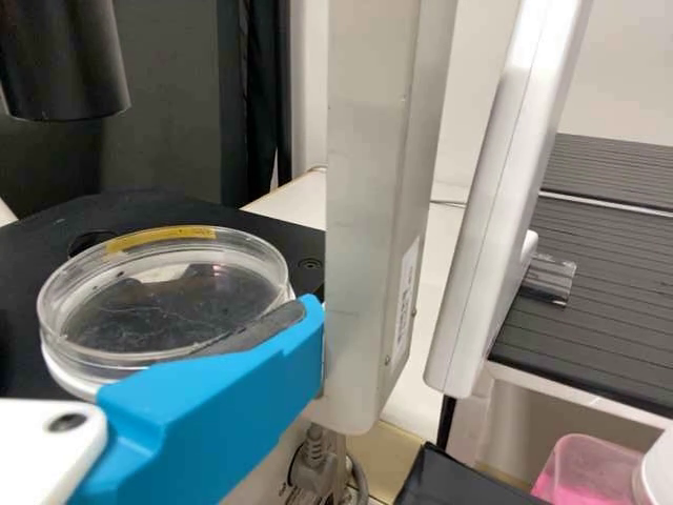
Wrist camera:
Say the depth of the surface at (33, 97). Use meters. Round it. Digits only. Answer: 0.17
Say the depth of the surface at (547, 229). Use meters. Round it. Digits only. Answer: 0.34
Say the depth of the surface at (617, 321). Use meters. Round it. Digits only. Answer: 0.24
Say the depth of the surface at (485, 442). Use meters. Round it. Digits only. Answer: 0.24
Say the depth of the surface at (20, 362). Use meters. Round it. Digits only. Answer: 0.17
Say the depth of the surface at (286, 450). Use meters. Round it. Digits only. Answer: 0.22
